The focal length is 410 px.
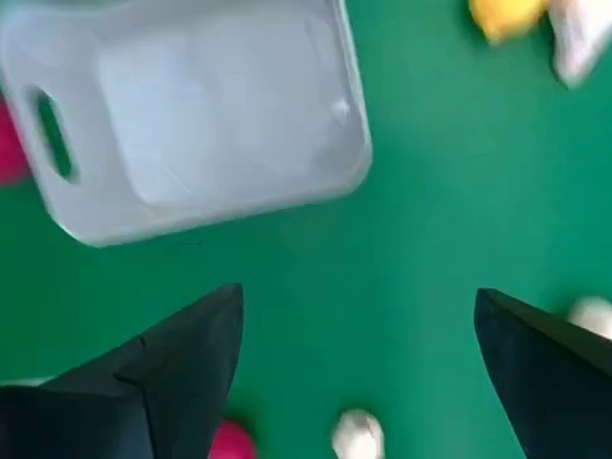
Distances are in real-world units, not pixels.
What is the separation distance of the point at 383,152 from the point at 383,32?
81 millimetres

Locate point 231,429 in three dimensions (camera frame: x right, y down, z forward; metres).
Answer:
(-0.061, 0.163, 0.338)

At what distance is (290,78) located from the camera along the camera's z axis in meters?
0.295

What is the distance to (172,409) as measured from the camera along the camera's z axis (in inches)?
2.66

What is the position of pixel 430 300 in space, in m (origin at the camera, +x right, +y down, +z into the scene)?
(0.096, 0.055, 0.316)

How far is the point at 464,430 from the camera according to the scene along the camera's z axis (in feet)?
1.099

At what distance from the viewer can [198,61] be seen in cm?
30.0

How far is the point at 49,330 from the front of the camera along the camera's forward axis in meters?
0.371

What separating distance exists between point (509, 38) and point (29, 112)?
0.306 meters

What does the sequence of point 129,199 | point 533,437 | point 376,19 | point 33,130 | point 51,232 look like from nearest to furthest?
point 533,437 → point 33,130 → point 376,19 → point 129,199 → point 51,232

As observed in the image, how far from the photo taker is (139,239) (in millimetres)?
340

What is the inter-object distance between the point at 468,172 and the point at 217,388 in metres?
0.256

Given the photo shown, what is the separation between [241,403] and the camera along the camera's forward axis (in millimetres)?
360

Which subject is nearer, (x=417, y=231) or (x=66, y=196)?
(x=66, y=196)

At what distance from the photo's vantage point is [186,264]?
1.110 feet

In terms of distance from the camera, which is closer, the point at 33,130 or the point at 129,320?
the point at 33,130

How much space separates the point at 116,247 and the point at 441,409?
0.979 feet

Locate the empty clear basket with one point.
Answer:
[185,121]
